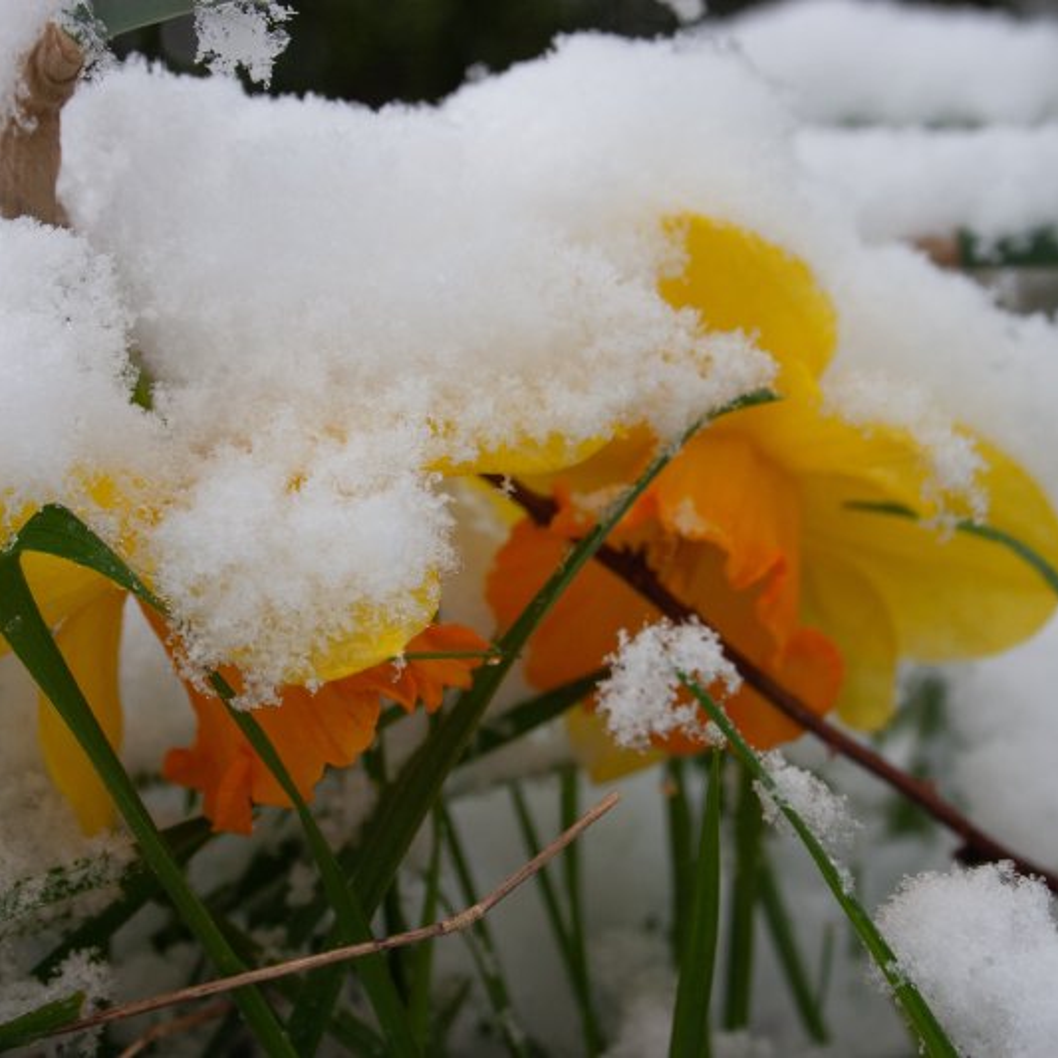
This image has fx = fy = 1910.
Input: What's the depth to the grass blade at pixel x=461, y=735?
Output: Approx. 0.220 m.
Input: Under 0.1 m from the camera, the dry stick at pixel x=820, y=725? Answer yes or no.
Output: No.
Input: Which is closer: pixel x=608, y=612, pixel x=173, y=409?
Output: Pixel x=173, y=409.
